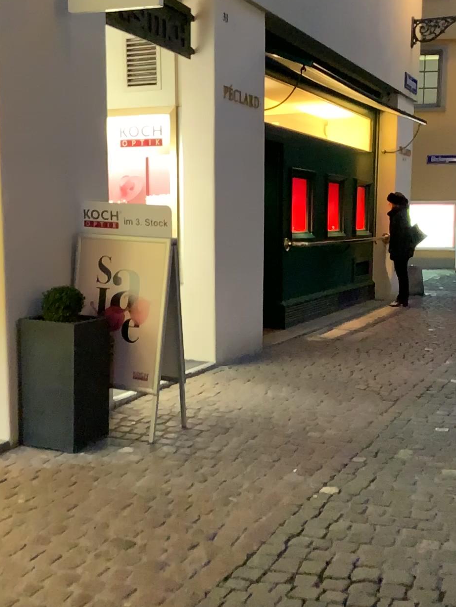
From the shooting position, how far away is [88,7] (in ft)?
14.3

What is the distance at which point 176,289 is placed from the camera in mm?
4579

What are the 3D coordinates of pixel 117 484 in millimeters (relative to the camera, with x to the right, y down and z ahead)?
(-526, 866, 3735)

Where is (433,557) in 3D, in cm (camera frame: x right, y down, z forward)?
(77, 95, 287)

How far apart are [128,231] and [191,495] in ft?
5.58

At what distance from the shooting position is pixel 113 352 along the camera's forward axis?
4536 millimetres

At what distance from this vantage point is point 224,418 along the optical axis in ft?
16.0

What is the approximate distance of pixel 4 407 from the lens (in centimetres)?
430

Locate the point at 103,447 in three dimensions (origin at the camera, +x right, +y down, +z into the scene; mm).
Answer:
(-682, 791, 4280)

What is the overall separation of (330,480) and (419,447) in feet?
2.32

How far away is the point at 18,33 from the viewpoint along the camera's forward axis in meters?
4.27

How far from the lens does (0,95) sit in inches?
161

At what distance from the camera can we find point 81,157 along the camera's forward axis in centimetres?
462

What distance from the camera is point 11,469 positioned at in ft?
12.8
